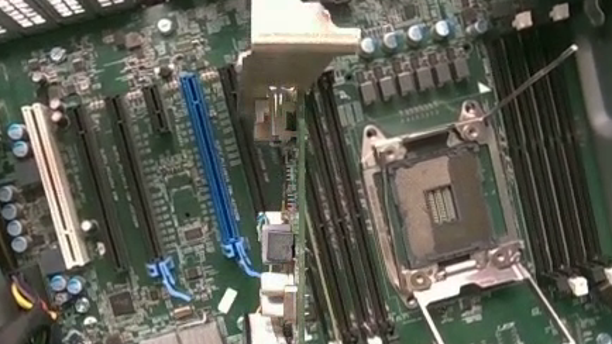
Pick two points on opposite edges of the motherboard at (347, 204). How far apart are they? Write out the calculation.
Real size ≈ 30.8 cm
Edge pixels: (44, 281), (589, 143)
Apparent size = √((589 - 44)² + (281 - 143)²) = 562 px
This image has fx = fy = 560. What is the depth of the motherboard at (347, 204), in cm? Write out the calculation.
Distance = focal length · real size / apparent size = 560 · 30.8 / 562 = 30.7 cm
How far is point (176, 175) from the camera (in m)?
0.30
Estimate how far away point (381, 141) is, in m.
0.30
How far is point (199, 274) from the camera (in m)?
0.30
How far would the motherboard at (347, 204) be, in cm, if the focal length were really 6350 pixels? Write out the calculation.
Distance = focal length · real size / apparent size = 6350 · 30.8 / 562 = 348.0 cm
